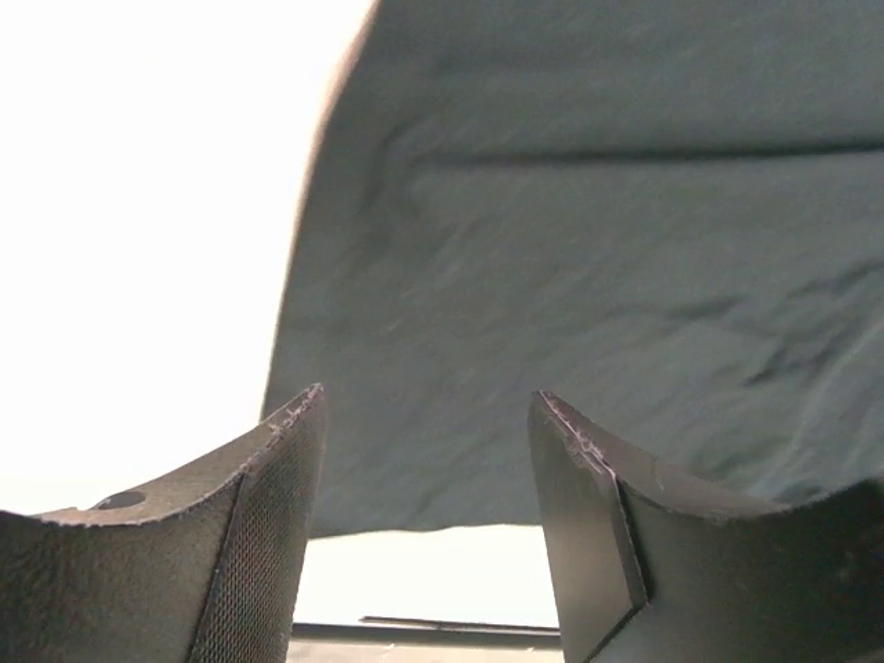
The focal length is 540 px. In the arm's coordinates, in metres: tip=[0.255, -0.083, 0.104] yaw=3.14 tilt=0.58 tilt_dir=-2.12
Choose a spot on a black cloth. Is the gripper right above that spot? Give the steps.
Black cloth: pixel (612, 206)
Where the gripper would land: (362, 299)
Error right in the picture ≈ 0.119 m
Error up in the picture ≈ 0.033 m
Picture right, in the arm's axes = (cos(yaw), sin(yaw)) = (cos(3.14), sin(3.14)) = (-1.000, 0.002)
Picture up, in the arm's axes = (-sin(yaw), cos(yaw)) = (-0.002, -1.000)
Move = error right × picture right + error up × picture up = 0.119 × (-1.000, 0.002) + 0.033 × (-0.002, -1.000) = (-0.119, -0.033) m
Goal = tip + move = (0.255, -0.083) + (-0.119, -0.033) = (0.136, -0.116) m
Length of the move = √((-0.119)² + (-0.033)²) = 0.123 m
Lined up (within 0.02 m)? 0.123 ≥ 0.02, so no
